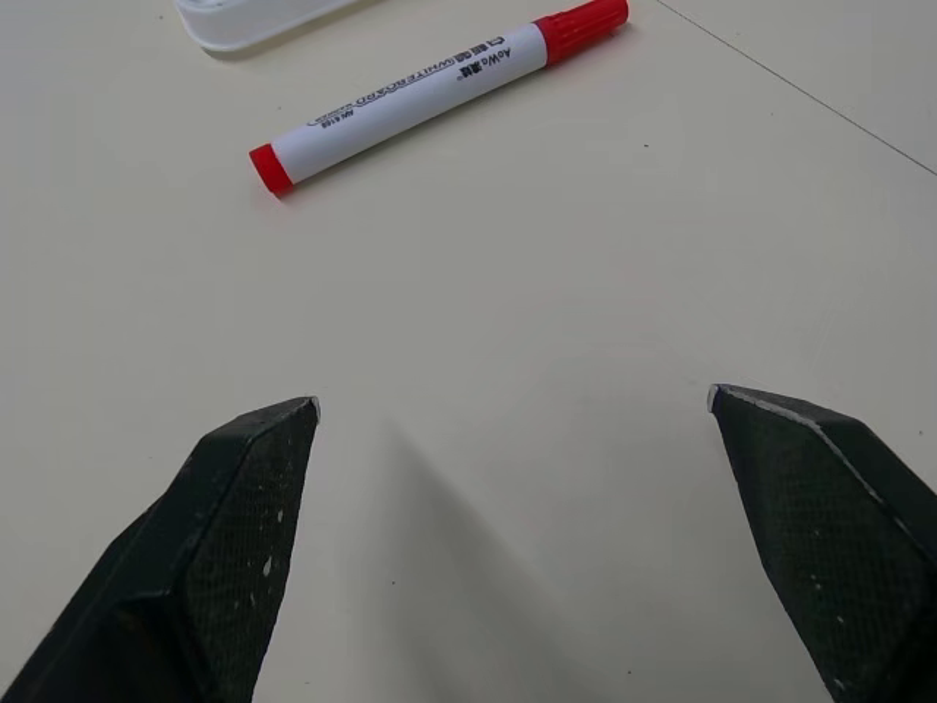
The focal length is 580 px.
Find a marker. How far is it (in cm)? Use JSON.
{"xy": [454, 81], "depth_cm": 17.3}
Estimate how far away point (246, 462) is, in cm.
7.0
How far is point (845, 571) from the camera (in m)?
0.066
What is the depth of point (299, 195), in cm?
17.3
